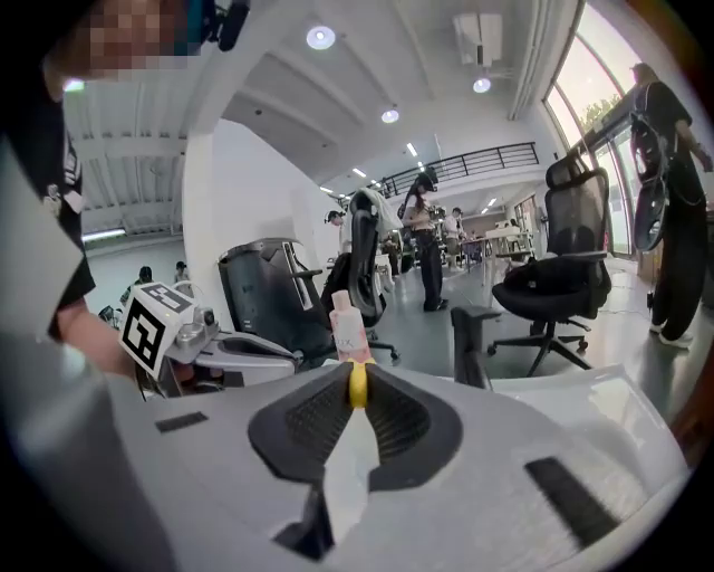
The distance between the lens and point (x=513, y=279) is 746 millimeters.
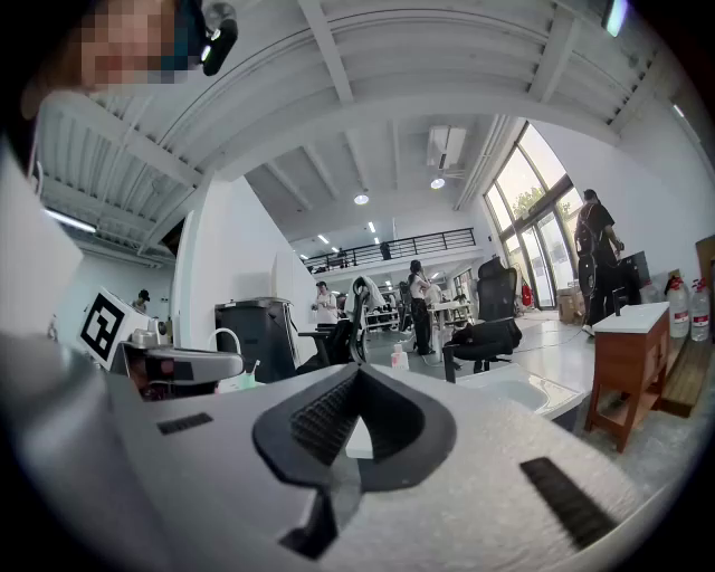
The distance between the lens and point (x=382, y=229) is 6696 millimeters.
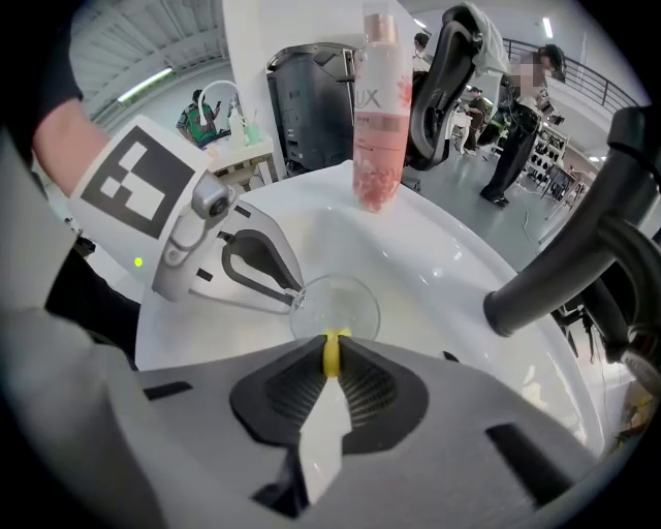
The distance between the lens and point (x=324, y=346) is 97 millimeters.
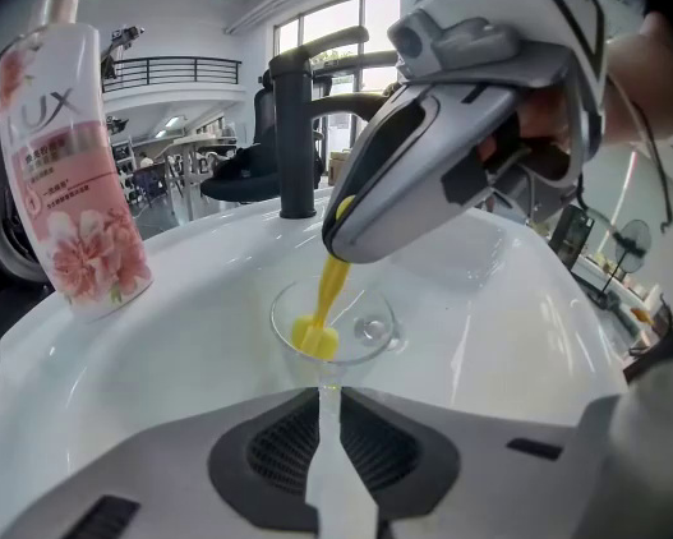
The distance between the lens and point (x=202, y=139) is 1266 millimeters.
